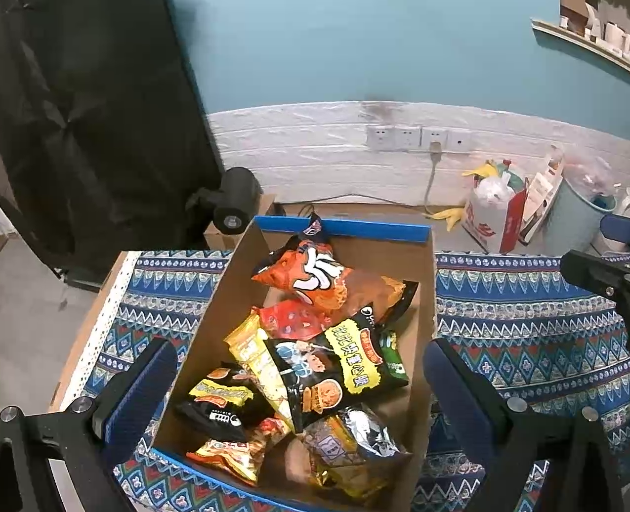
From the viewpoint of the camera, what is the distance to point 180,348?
40.4 centimetres

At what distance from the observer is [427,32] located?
23.71 inches

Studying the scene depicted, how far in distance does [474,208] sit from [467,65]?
0.422m

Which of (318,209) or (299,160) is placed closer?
(299,160)

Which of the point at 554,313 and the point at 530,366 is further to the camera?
the point at 554,313

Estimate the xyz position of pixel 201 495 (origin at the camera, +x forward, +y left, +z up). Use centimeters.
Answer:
(24.3, 12.2, -27.0)

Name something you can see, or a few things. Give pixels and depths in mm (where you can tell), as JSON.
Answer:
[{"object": "black-and-yellow bag", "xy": [340, 373], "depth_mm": 226}, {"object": "orange bag", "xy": [305, 270], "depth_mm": 297}, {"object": "grey bin", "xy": [571, 215]}, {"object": "red-and-white bag", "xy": [492, 215], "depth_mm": 757}, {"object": "silver-gold bag", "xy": [350, 443], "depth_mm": 231}, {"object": "black cylinder", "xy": [233, 201], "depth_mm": 876}]

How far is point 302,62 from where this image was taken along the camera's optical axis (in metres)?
0.721

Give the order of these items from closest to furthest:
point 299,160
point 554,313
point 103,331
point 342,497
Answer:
point 342,497 → point 554,313 → point 103,331 → point 299,160

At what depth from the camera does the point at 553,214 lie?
0.811 m

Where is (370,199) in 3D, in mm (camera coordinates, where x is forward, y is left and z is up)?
(1053, -199, 200)

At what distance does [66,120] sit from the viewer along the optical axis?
377mm

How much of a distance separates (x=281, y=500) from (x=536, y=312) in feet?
1.378

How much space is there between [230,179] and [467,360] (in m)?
0.863

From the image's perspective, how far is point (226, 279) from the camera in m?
0.335

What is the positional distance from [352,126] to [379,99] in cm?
12.2

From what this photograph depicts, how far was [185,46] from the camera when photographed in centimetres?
68.3

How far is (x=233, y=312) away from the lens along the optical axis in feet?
1.156
